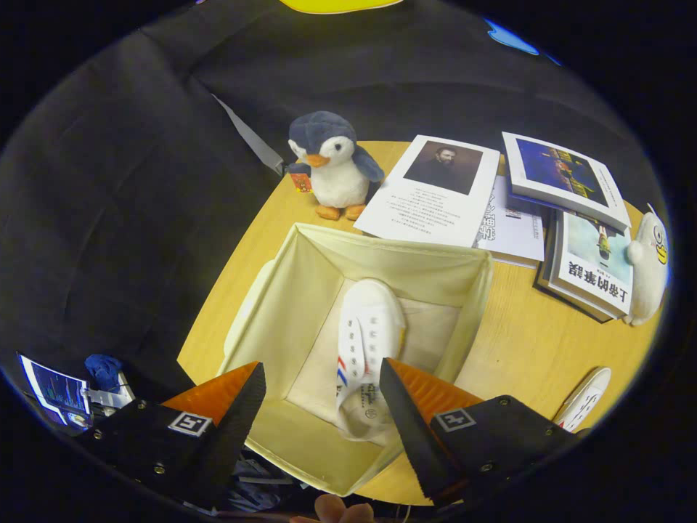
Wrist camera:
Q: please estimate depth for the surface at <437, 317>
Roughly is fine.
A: around 31 cm
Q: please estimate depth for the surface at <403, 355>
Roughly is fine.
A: around 30 cm
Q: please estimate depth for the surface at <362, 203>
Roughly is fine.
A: around 43 cm
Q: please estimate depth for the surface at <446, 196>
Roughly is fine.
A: around 33 cm
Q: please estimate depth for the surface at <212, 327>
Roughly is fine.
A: around 47 cm
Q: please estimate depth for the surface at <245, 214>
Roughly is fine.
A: around 91 cm
